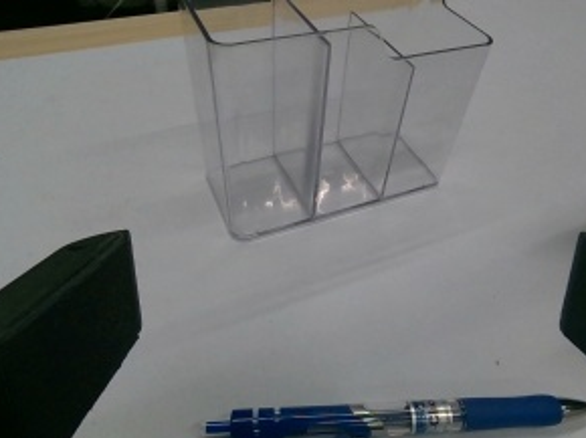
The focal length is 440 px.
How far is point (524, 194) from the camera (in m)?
0.26
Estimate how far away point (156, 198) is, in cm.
23.6
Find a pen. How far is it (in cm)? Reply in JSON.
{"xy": [271, 430], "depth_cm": 15.5}
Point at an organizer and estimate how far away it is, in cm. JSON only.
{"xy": [334, 79], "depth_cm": 17.2}
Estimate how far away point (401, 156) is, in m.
0.22
